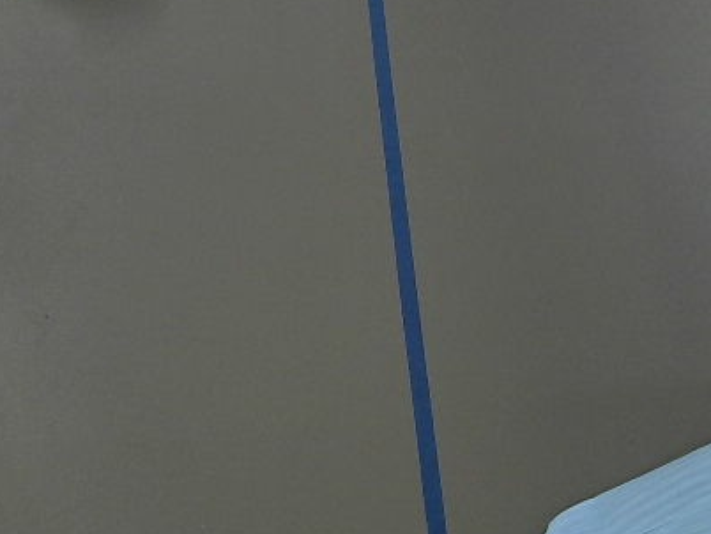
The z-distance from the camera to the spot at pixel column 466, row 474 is 43.0 centimeters.
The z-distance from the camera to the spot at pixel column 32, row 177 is 51.9 centimeters.
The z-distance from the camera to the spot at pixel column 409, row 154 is 50.8 centimeters.
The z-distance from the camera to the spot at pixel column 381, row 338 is 46.3 centimeters.
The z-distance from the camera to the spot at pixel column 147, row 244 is 49.5 centimeters.
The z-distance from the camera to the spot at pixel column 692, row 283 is 46.3 centimeters.
